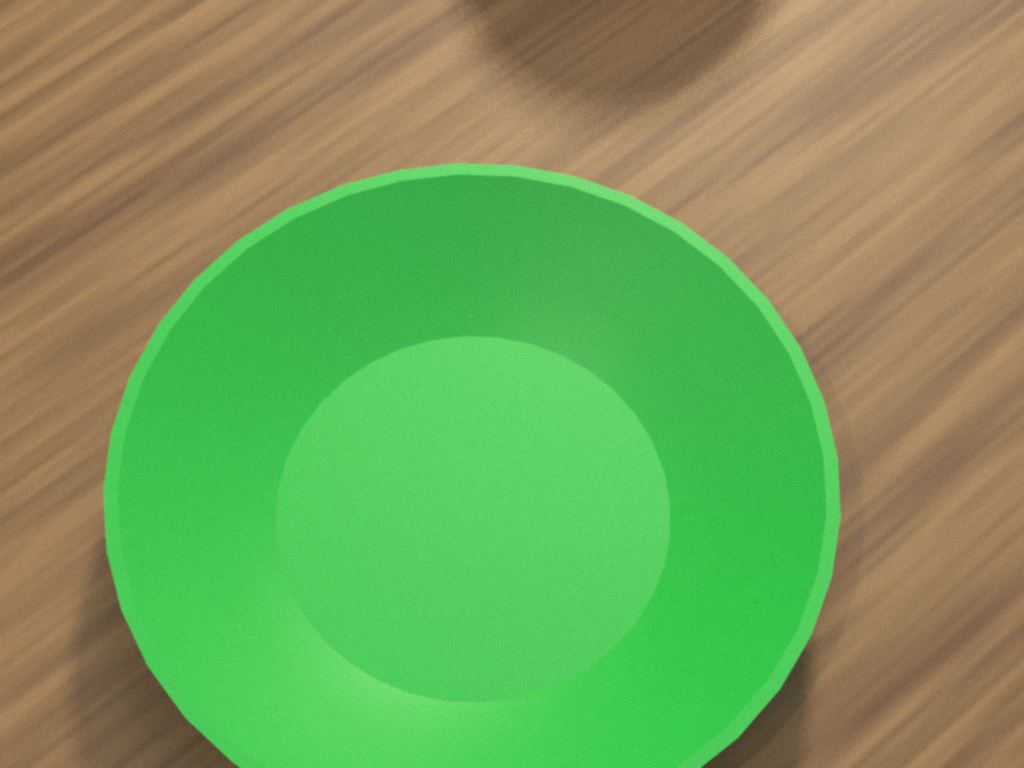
**How far from the camera would you say the plate at [471, 484] is, in cm? Reply in plain English.**
About 43.1 centimeters.

**What's the depth of the spot at [355, 634] in this frame, in cm? Reply in plain English.**
The depth is 41.5 centimeters.

**What's the camera depth reading for the spot at [277, 608], in cm? Reply in plain English.**
41.5 centimeters or so.

**How far into the scene is the spot at [466, 737], counting from the camera, in cm? Reply in plain English.**
Estimated at 40.0 centimeters.

**The spot at [933, 456] is how far from the camera, in cm? Reply in plain English.**
44.0 centimeters, roughly.

